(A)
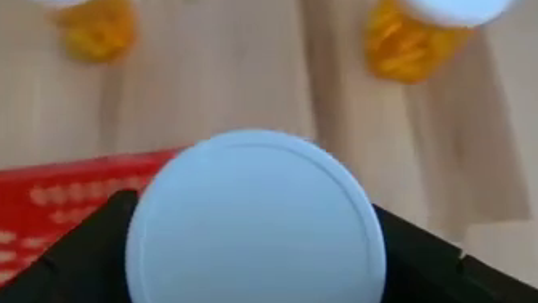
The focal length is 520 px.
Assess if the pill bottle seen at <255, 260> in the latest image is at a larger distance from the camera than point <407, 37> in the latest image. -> Nope.
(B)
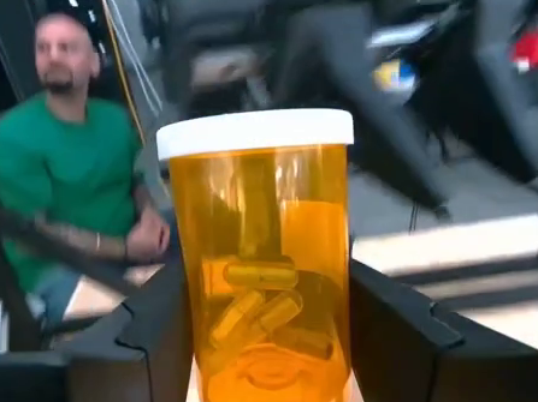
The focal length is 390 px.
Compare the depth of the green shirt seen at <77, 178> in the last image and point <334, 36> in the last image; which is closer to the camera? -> Point <334, 36> in the last image is closer to the camera.
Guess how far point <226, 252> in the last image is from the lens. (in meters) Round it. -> Its depth is about 0.08 m.
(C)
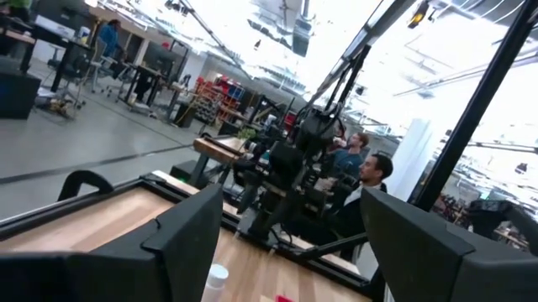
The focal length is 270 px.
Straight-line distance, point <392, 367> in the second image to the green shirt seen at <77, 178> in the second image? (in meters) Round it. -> Best guess: 1.01 m.
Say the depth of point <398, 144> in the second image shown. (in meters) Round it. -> It's roughly 0.14 m from the lens.
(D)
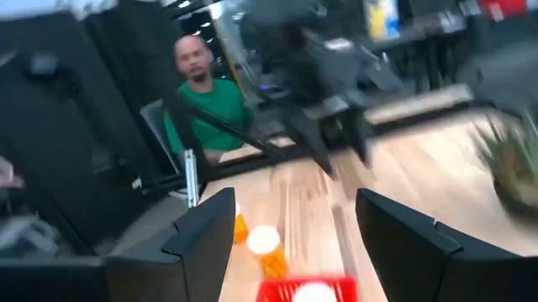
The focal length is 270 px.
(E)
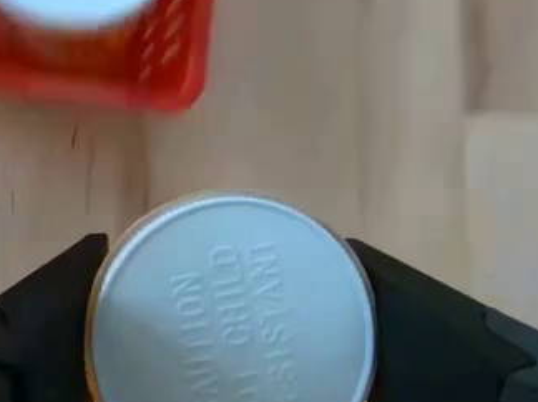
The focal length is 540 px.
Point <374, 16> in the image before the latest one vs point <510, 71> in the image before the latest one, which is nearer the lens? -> Point <374, 16> in the image before the latest one is in front.
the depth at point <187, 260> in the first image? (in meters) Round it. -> Point <187, 260> in the first image sits about 0.07 m away.
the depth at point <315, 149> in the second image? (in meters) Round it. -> Looks like 0.08 m.
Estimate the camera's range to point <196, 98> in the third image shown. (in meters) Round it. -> Maybe 4.81 m.
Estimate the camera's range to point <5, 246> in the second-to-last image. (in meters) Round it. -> Close to 1.21 m.
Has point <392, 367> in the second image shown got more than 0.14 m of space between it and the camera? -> Nope.
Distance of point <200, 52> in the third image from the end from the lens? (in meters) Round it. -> The camera is 5.01 m from point <200, 52> in the third image from the end.
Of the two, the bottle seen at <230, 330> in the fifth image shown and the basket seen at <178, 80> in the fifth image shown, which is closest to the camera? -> The bottle is nearer the lens.
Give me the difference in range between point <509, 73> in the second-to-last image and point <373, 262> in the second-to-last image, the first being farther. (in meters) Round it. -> About 2.84 m.
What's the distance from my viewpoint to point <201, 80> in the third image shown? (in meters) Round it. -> Maybe 4.82 m.
